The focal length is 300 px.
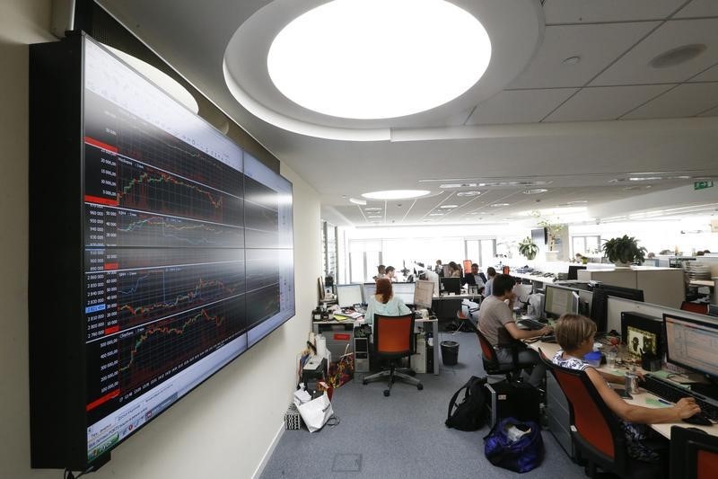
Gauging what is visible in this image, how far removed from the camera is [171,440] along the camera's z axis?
138cm

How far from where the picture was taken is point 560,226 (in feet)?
31.2

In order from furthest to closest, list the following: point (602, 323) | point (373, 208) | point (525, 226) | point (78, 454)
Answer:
point (525, 226) > point (373, 208) > point (602, 323) > point (78, 454)

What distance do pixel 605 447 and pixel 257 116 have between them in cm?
287

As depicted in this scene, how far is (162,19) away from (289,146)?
141cm

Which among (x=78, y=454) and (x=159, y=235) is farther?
(x=159, y=235)

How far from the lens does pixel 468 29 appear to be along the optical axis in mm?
1811

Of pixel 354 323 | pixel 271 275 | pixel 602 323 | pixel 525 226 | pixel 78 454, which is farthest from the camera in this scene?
pixel 525 226

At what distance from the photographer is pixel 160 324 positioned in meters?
1.13

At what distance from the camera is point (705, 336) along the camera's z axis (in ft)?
6.16

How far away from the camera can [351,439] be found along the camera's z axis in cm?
272

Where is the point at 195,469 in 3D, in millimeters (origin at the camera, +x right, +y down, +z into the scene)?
(-841, 1179, 1544)

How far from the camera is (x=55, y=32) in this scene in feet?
3.04

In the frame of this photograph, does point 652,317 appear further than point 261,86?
Yes

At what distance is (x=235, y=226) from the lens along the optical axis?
1734 millimetres

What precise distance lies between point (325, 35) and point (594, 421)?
286cm

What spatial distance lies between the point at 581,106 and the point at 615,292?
6.21 feet

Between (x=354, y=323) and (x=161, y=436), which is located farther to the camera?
(x=354, y=323)

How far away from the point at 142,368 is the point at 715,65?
3.32 meters

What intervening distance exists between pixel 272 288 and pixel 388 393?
2117 millimetres

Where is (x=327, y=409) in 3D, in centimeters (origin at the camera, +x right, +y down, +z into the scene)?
(-32, 171, 303)

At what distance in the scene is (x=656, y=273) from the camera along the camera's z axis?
407cm

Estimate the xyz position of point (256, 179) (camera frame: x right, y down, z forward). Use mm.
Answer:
(-699, -409, 2047)
